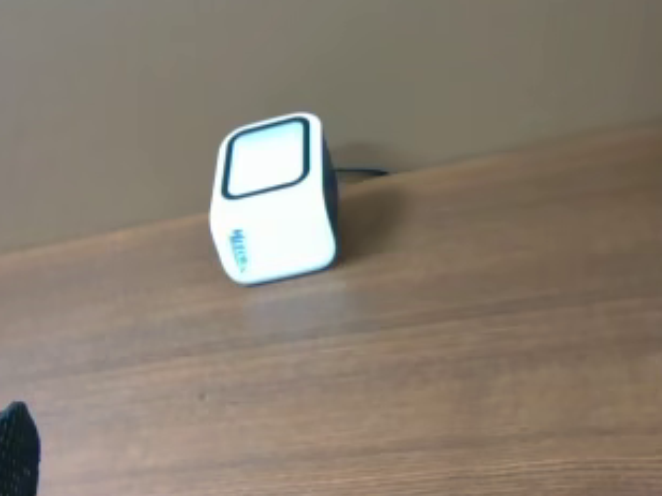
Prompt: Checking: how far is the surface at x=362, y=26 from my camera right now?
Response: 58.0 cm

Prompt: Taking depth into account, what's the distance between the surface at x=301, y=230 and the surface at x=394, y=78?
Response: 17.6 cm

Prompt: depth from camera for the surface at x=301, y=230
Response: 51.6 cm

